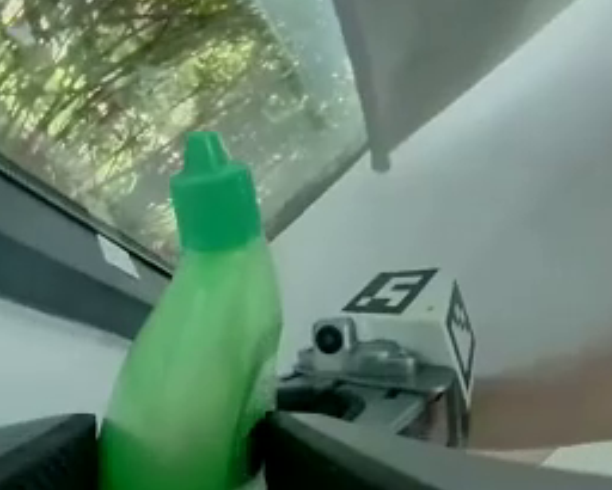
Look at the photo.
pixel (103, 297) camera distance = 239 mm.
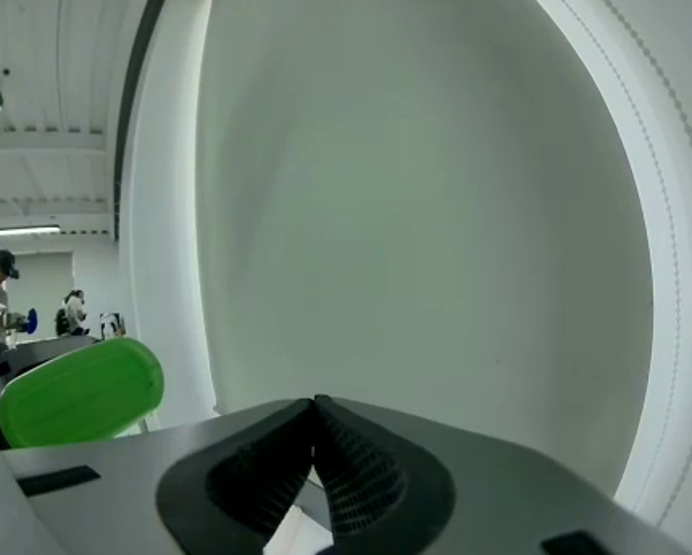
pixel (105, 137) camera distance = 1717 mm.
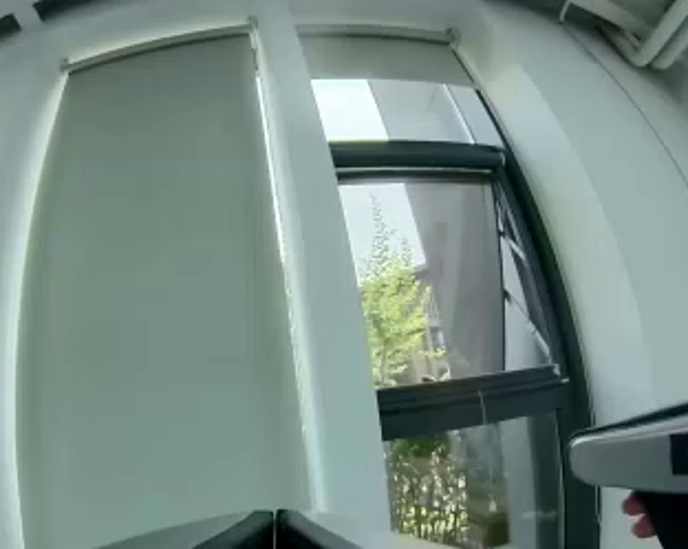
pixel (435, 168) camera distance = 1390 mm.
